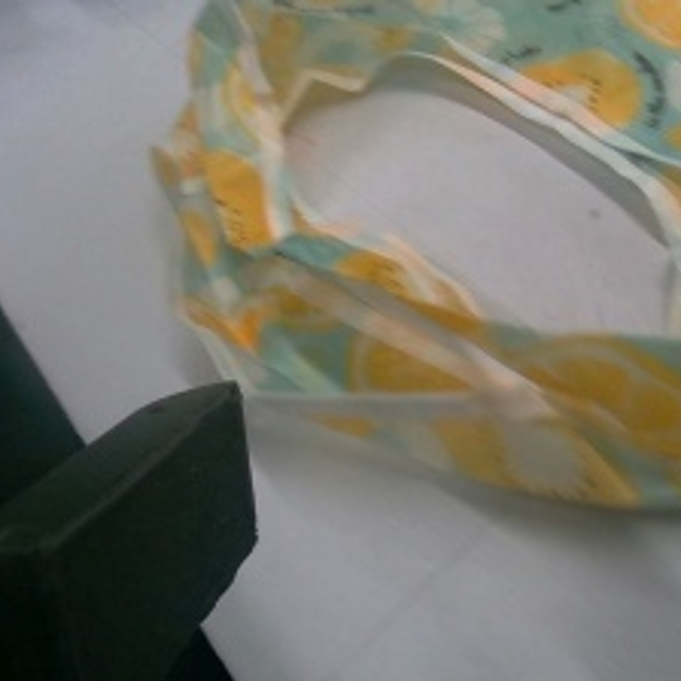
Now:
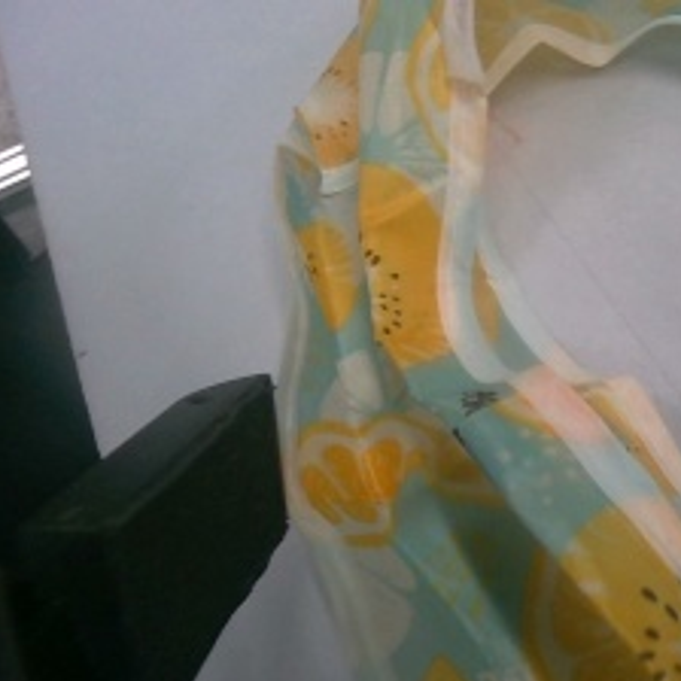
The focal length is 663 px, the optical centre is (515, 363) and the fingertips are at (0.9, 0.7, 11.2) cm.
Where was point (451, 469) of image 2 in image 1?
[290, 306]
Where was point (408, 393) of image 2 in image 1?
[257, 280]
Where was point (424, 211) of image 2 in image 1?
[249, 173]
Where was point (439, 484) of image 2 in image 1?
[283, 319]
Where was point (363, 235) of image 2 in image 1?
[212, 195]
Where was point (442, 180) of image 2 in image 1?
[257, 155]
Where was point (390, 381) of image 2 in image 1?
[244, 281]
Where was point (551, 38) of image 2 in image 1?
[322, 77]
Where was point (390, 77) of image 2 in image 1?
[213, 100]
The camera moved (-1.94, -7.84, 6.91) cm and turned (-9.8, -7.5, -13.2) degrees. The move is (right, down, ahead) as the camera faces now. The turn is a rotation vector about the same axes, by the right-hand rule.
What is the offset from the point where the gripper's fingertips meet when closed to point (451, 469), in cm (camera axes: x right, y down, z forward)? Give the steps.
Same point in image 1: (290, 306)
Lens distortion: small
With the camera's turn undone = (290, 306) rotated by (9.8, 7.5, 13.2) degrees = (408, 153)
Disparity in y = 153 - 469 = -316 px
Pixels from centre = 153 - 363 = -210 px
Depth = (focal length · move down - pixels from centre · move ahead) / disparity = (663 · (-7.84) - (-210) · 6.91) / (-316) = (-5197.92 - (-1451.1)) / (-316) = -3746.82 / (-316) = 11.9 cm
Right of the camera = (x - centre x) · depth / focal length = (451 - 515) · 11.9 / 663 = -1.1 cm
Down from the camera = (y - centre y) · depth / focal length = (469 - 363) · 11.9 / 663 = 1.9 cm
Offset = (right, down, depth) - fingertips = (-1.1, 1.9, 11.9) - (0.9, 0.7, 11.2) = (-2.0, 1.2, 0.7) cm
Between the fingers? maybe
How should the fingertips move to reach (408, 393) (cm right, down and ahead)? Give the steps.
Same point in image 1: (257, 280)
Lens distortion: small
With the camera's turn undone = (257, 280) rotated by (9.8, 7.5, 13.2) degrees = (382, 120)
Disparity in y = 120 - 393 = -273 px
Pixels from centre = 120 - 363 = -243 px
Depth = (focal length · move down - pixels from centre · move ahead) / disparity = (663 · (-7.84) - (-243) · 6.91) / (-273) = (-5197.92 - (-1679.13)) / (-273) = -3518.79 / (-273) = 12.9 cm
Right of the camera = (x - centre x) · depth / focal length = (408 - 515) · 12.9 / 663 = -2.1 cm
Down from the camera = (y - centre y) · depth / focal length = (393 - 363) · 12.9 / 663 = 0.6 cm
Offset = (right, down, depth) - fingertips = (-2.1, 0.6, 12.9) - (0.9, 0.7, 11.2) = (-3.0, -0.1, 1.7) cm
Between the fingers? no
